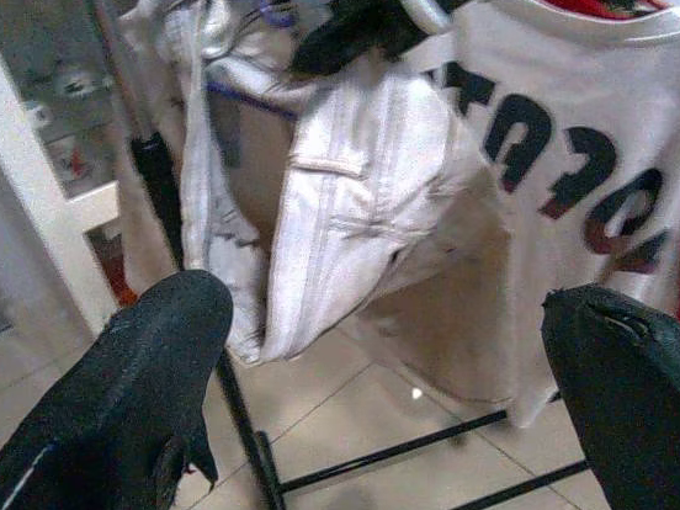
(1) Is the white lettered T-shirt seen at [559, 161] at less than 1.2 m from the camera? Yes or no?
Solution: Yes
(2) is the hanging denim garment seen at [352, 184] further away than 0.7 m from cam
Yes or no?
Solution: No
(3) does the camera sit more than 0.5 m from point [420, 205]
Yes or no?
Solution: No
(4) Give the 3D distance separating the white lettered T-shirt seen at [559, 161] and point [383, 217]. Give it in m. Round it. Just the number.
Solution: 0.24
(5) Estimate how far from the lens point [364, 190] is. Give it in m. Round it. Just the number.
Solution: 0.35
